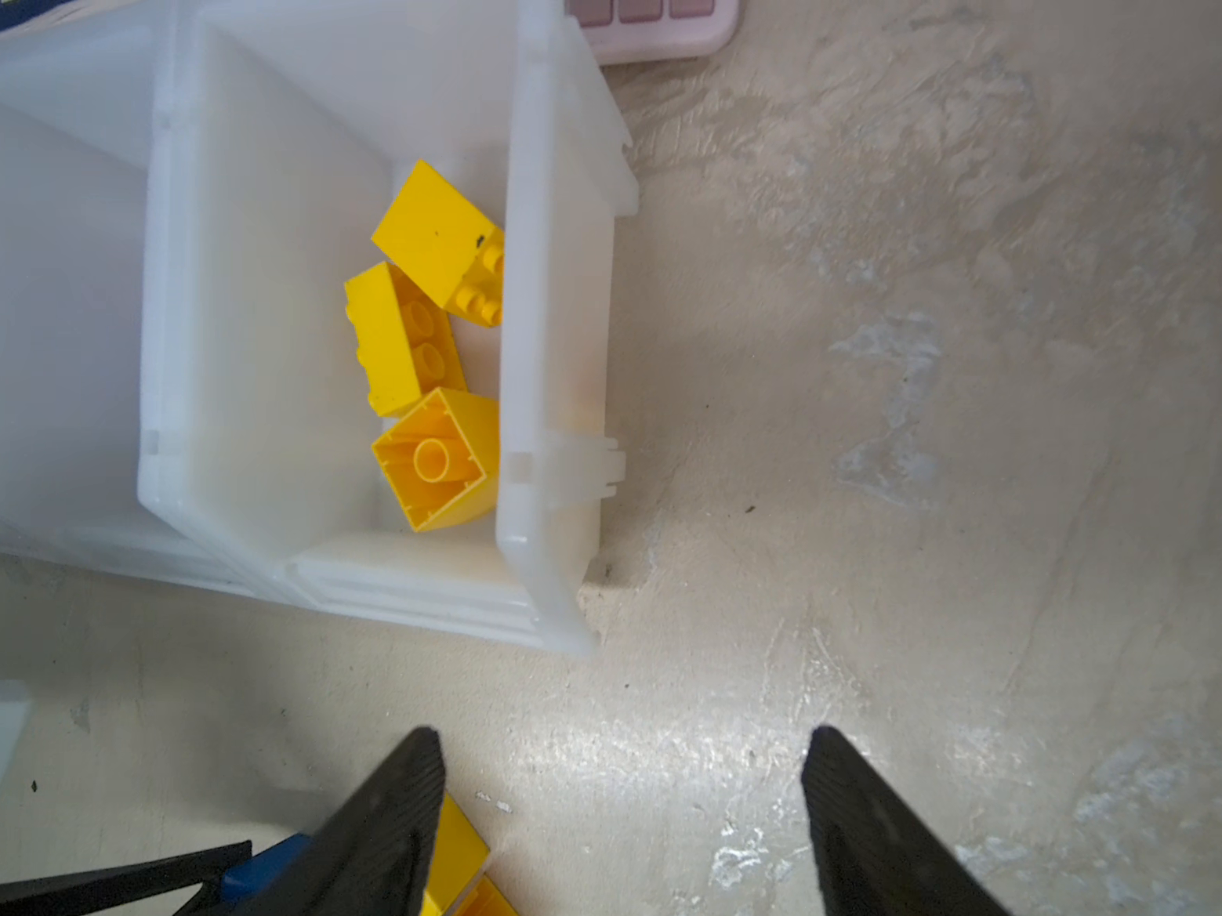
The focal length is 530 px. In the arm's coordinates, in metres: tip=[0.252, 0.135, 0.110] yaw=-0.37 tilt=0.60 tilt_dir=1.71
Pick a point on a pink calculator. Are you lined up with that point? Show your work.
Pink calculator: at (671, 37)
Where the gripper would land if lowered straight down: (706, 629)
Error right in the picture ≈ -0.005 m
Error up in the picture ≈ 0.188 m
Picture right, in the arm's axes = (cos(yaw), sin(yaw)) = (cos(-0.37), sin(-0.37)) = (0.932, -0.362)
Picture up, in the arm's axes = (-sin(yaw), cos(yaw)) = (0.362, 0.932)
Move = error right * picture right + error up * picture up = -0.005 * (0.932, -0.362) + 0.188 * (0.362, 0.932) = (0.063, 0.177) m
Target = tip + move = (0.252, 0.135) + (0.063, 0.177) = (0.315, 0.312) m
Length of the move = sqrt(0.063^2 + 0.177^2) = 0.188 m
Lined up (within 0.02 m)? 0.188 >= 0.02, so no
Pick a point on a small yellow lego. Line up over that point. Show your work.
Small yellow lego: at (436, 237)
Where the gripper would land if lowered straight down: (706, 629)
Error right in the picture ≈ -0.082 m
Error up in the picture ≈ 0.127 m
Picture right, in the arm's axes = (cos(yaw), sin(yaw)) = (cos(-0.37), sin(-0.37)) = (0.932, -0.362)
Picture up, in the arm's axes = (-sin(yaw), cos(yaw)) = (0.362, 0.932)
Move = error right * picture right + error up * picture up = -0.082 * (0.932, -0.362) + 0.127 * (0.362, 0.932) = (-0.030, 0.148) m
Target = tip + move = (0.252, 0.135) + (-0.030, 0.148) = (0.222, 0.283) m
Length of the move = sqrt((-0.030)^2 + 0.148^2) = 0.151 m
Lined up already (within 0.02 m)? 0.151 >= 0.02, so no
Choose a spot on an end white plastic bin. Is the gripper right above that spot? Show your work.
End white plastic bin: at (306, 95)
Where the gripper would land if lowered straight down: (706, 629)
Error right in the picture ≈ -0.124 m
Error up in the picture ≈ 0.172 m
Picture right, in the arm's axes = (cos(yaw), sin(yaw)) = (cos(-0.37), sin(-0.37)) = (0.932, -0.362)
Picture up, in the arm's axes = (-sin(yaw), cos(yaw)) = (0.362, 0.932)
Move = error right * picture right + error up * picture up = -0.124 * (0.932, -0.362) + 0.172 * (0.362, 0.932) = (-0.053, 0.205) m
Target = tip + move = (0.252, 0.135) + (-0.053, 0.205) = (0.199, 0.340) m
Length of the move = sqrt((-0.053)^2 + 0.205^2) = 0.212 m
Lined up (within 0.02 m)? 0.212 >= 0.02, so no
